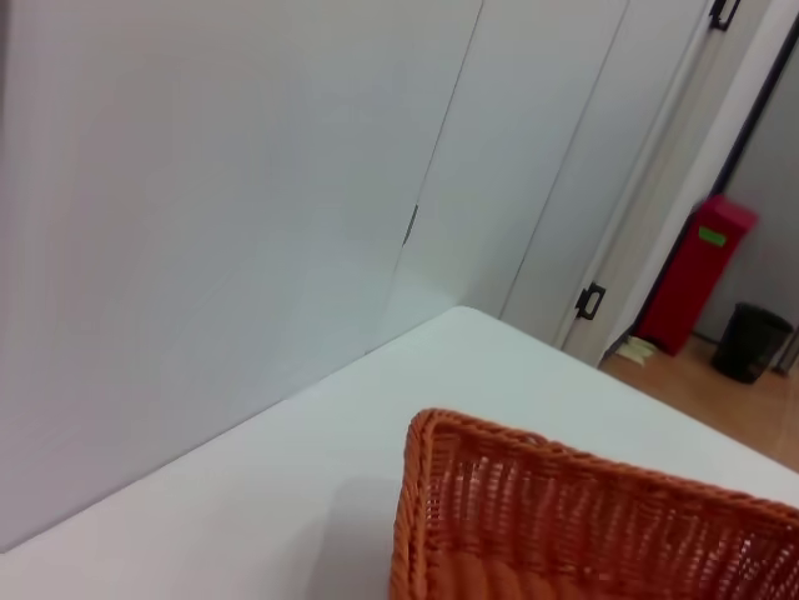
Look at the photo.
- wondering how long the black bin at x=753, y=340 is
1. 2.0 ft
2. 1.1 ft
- 2
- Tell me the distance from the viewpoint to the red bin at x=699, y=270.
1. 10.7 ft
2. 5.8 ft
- 1
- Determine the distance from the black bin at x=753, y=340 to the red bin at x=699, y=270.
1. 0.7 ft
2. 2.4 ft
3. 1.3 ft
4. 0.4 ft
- 3
